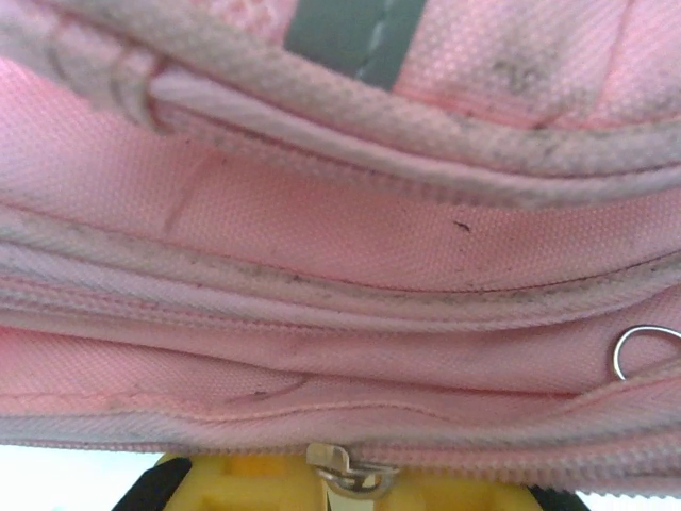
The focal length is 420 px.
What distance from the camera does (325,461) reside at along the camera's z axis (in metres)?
0.062

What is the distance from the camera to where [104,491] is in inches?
3.87

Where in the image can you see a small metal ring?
[641, 349]

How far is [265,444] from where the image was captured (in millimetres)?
69

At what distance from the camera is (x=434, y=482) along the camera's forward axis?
58 millimetres

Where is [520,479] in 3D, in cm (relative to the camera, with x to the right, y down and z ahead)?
(2.5, 3.0, 5.7)

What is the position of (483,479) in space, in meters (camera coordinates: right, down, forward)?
(0.020, 0.031, 0.058)

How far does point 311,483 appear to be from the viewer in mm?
58

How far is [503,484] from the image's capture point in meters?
0.057

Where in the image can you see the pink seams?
(341, 257)

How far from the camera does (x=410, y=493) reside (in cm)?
5.6

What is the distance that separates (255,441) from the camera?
69mm
